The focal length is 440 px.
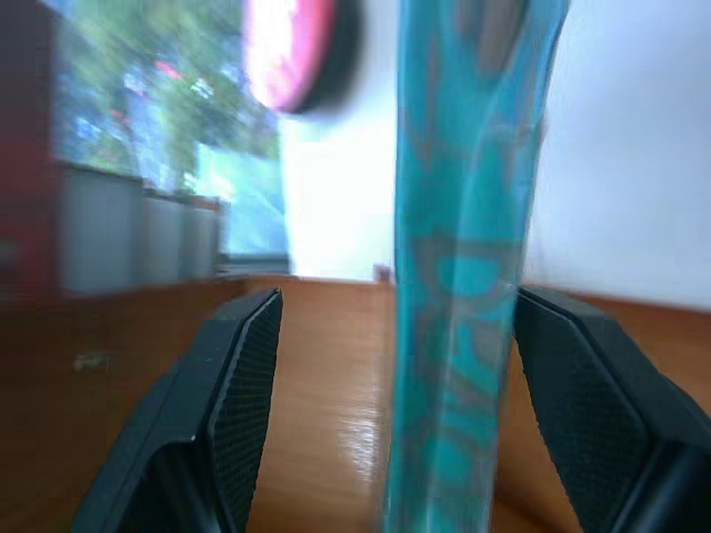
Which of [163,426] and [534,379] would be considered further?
[534,379]

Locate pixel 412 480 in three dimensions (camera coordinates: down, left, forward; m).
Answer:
(0.047, -0.013, 0.097)

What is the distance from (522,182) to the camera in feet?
0.282

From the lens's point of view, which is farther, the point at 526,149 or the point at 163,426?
the point at 526,149

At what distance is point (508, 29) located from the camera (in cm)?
8.0

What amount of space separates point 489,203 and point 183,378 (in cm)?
6.4

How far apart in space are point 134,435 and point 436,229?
6.3cm

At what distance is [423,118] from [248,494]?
0.075m

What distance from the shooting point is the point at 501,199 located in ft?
0.283

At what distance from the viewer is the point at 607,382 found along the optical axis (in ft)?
0.213

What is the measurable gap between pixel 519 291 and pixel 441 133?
0.038 m

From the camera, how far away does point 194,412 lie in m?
0.061

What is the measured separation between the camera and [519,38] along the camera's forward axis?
8.1cm

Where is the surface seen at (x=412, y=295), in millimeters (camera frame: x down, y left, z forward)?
(6, -12, 90)

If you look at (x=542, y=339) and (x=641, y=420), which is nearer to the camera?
(x=641, y=420)

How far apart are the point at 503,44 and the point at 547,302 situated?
0.050 metres

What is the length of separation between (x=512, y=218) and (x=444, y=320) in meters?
0.025

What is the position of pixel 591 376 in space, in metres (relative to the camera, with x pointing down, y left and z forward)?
(0.017, -0.037, 0.069)

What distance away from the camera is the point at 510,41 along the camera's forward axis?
0.082 meters

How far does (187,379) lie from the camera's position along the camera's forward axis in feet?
0.219

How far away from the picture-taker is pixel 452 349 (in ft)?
0.300
